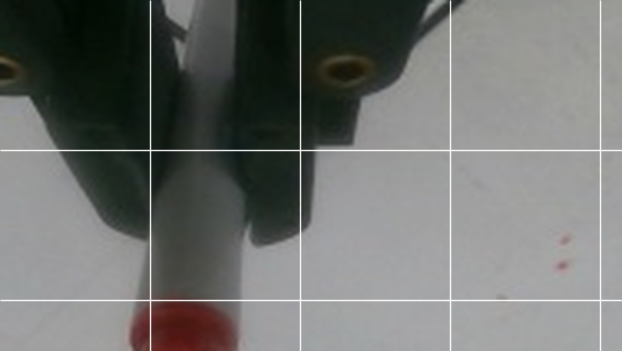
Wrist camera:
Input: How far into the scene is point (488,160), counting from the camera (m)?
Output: 0.211 m.
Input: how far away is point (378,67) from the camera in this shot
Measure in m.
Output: 0.073 m.
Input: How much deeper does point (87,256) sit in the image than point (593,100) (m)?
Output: 0.038 m.
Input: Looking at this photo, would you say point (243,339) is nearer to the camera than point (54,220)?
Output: No.
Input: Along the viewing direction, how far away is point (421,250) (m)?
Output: 0.235 m.
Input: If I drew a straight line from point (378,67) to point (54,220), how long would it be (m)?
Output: 0.178 m.
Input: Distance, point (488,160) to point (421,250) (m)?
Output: 0.040 m.
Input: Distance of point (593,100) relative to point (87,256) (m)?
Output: 0.162 m.
